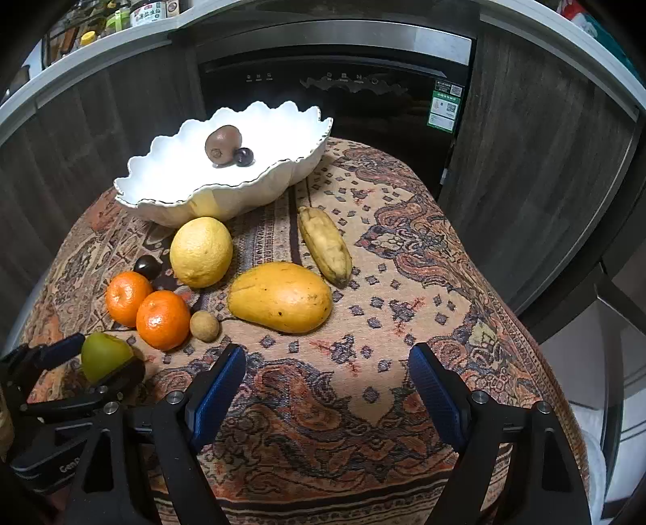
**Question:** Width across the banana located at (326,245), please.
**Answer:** About 1.1 inches, judging by the image.

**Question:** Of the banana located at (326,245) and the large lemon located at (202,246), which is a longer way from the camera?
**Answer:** The banana is farther.

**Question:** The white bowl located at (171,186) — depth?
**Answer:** About 11.4 inches.

